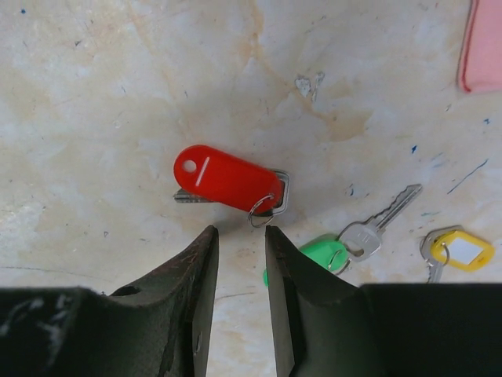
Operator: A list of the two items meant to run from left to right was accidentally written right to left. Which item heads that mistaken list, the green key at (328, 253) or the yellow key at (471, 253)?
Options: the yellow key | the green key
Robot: the yellow key
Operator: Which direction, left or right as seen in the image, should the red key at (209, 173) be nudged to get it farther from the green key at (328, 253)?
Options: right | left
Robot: left
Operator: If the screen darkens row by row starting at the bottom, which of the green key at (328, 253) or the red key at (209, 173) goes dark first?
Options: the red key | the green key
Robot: the green key
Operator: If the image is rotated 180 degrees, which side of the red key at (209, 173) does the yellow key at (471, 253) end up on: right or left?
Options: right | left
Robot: left
